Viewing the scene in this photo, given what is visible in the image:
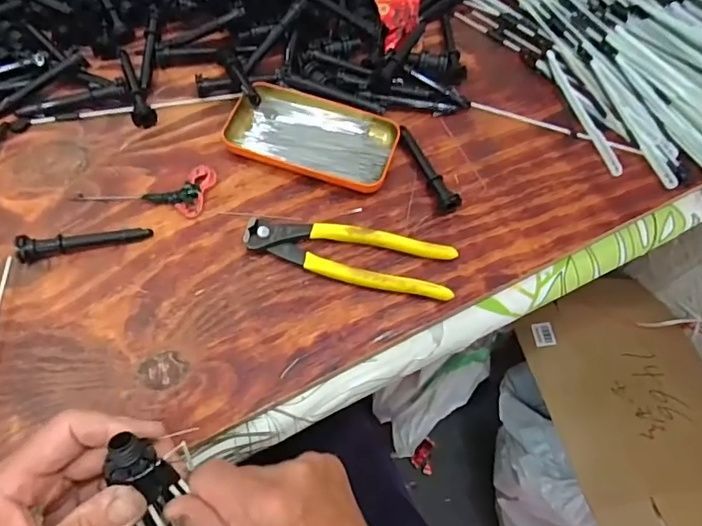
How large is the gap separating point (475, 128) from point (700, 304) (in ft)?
2.333

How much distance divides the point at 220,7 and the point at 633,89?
1.334 ft

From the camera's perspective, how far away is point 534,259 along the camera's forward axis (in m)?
0.428

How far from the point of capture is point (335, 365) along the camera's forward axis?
14.95 inches

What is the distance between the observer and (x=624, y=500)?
702 millimetres

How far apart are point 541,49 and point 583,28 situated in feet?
0.164

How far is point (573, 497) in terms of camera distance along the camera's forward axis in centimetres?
82.2

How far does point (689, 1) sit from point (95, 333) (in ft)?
2.251

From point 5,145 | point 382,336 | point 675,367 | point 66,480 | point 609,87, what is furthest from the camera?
point 675,367

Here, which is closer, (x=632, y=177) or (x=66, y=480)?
(x=66, y=480)

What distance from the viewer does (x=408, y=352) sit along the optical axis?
1.335ft

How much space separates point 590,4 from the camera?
54.9 centimetres

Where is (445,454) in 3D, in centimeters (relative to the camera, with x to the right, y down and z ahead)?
(19.3, 39.4, 106.2)

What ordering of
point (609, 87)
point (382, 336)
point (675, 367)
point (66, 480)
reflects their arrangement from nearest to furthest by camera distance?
point (66, 480) → point (382, 336) → point (609, 87) → point (675, 367)

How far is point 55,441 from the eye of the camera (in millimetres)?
255

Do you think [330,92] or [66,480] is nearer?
[66,480]

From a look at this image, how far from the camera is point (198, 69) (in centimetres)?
50.6

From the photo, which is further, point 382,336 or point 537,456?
point 537,456

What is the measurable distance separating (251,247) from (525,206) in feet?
0.783

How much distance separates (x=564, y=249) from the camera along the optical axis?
43.9 centimetres

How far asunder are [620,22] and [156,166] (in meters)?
0.486

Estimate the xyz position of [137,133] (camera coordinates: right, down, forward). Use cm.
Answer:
(-19.2, -11.6, 46.4)

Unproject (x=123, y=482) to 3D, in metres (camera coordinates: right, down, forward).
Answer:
(-0.110, 0.106, 0.250)
